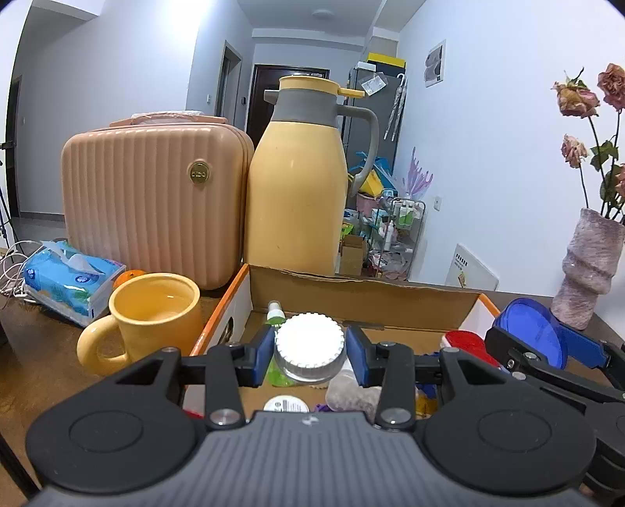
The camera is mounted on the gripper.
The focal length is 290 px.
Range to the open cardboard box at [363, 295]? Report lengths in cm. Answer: 37.0 cm
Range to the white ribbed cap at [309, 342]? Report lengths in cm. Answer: 14.4 cm
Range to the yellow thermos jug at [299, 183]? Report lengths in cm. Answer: 34.5 cm
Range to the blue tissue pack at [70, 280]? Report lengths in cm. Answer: 26.6 cm
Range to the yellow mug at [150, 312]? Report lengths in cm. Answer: 28.6 cm
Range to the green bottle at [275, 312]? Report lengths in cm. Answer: 34.3 cm
